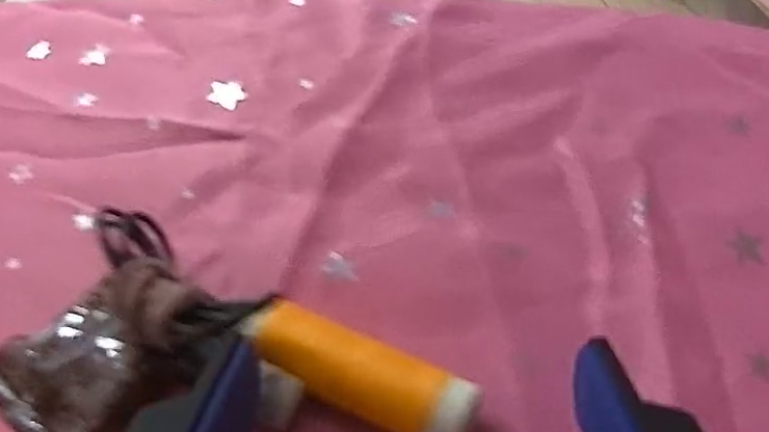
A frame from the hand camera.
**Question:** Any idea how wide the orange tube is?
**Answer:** 1.8 centimeters

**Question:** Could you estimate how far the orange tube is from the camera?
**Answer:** 13.2 centimeters

